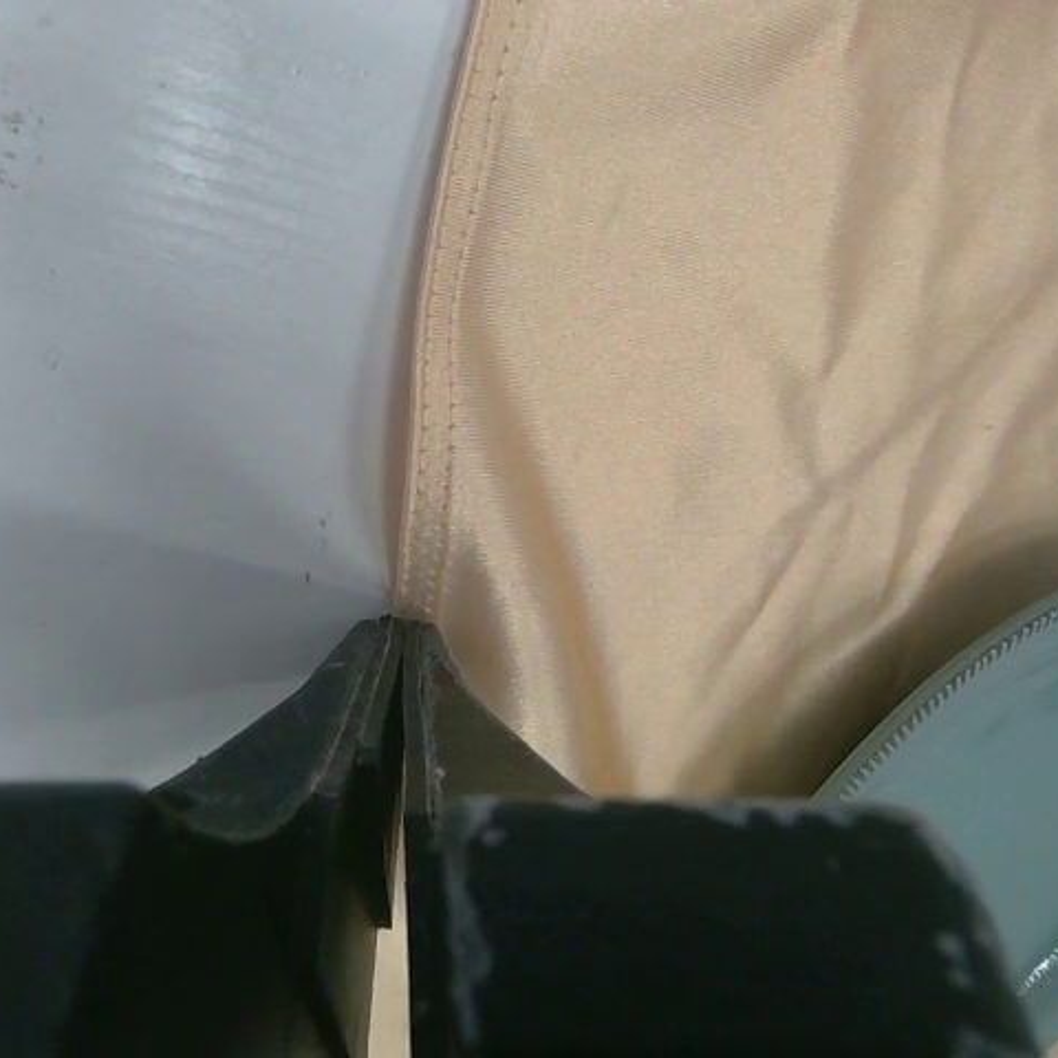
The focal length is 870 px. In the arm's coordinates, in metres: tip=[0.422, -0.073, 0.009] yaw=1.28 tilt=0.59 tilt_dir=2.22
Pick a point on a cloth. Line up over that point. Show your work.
Cloth: pixel (765, 375)
Spot straight below the gripper: (396, 626)
Error right in the picture ~ 0.076 m
Error up in the picture ~ 0.037 m
Picture right, in the arm's axes = (cos(yaw), sin(yaw)) = (cos(1.28), sin(1.28)) = (0.287, 0.958)
Picture up, in the arm's axes = (-sin(yaw), cos(yaw)) = (-0.958, 0.287)
Move = error right * picture right + error up * picture up = 0.076 * (0.287, 0.958) + 0.037 * (-0.958, 0.287) = (-0.014, 0.083) m
Goal = tip + move = (0.422, -0.073) + (-0.014, 0.083) = (0.408, 0.010) m
Distance to move = sqrt((-0.014)**2 + 0.083**2) = 0.084 m
Lined up before the move (within 0.02 m)? 0.084 >= 0.02, so no
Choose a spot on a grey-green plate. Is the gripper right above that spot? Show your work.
Grey-green plate: pixel (1001, 750)
Spot straight below the gripper: (396, 626)
Error right in the picture ~ 0.180 m
Error up in the picture ~ -0.077 m
Picture right, in the arm's axes = (cos(yaw), sin(yaw)) = (cos(1.28), sin(1.28)) = (0.287, 0.958)
Picture up, in the arm's axes = (-sin(yaw), cos(yaw)) = (-0.958, 0.287)
Move = error right * picture right + error up * picture up = 0.180 * (0.287, 0.958) + (-0.077) * (-0.958, 0.287) = (0.125, 0.150) m
Goal = tip + move = (0.422, -0.073) + (0.125, 0.150) = (0.547, 0.077) m
Distance to move = sqrt(0.125**2 + 0.150**2) = 0.195 m
Lined up (within 0.02 m)? 0.195 >= 0.02, so no
